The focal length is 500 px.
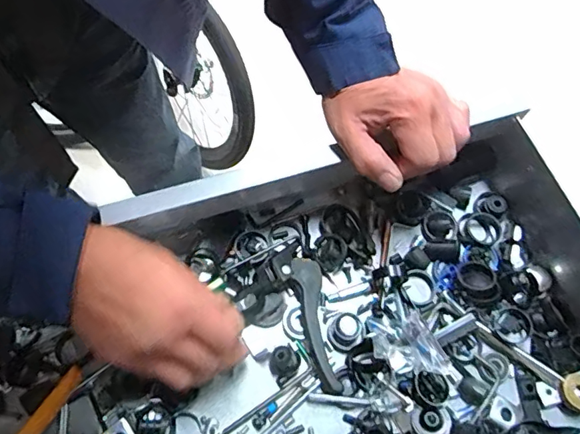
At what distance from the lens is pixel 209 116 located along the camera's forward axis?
1.128m

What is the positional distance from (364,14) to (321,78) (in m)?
0.061

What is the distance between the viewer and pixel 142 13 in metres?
0.389

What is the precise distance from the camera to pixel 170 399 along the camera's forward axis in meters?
0.410

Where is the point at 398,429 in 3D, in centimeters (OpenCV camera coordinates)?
(9.0, 17.7, 42.6)

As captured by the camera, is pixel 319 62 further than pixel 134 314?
Yes

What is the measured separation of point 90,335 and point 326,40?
0.286 metres

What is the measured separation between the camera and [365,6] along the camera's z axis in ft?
1.349

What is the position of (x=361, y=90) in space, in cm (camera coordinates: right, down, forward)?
(5.7, -10.2, 40.5)

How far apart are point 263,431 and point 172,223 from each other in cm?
20.3

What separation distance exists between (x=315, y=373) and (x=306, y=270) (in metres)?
0.089

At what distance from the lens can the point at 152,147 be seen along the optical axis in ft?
2.433

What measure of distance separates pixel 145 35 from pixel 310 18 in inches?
5.34

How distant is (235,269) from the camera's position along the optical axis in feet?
1.527

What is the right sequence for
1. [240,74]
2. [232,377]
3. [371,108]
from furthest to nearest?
[240,74]
[232,377]
[371,108]

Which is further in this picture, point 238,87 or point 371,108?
point 238,87

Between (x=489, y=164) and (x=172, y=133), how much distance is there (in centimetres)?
46.3

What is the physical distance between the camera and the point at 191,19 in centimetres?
48.2

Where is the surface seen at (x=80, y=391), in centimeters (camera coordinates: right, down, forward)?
(-17.9, 14.9, 42.5)

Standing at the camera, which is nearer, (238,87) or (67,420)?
(67,420)

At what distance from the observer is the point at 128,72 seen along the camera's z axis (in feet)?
2.085

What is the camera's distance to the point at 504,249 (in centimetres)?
49.3

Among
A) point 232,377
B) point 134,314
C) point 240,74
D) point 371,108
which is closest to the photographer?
point 134,314
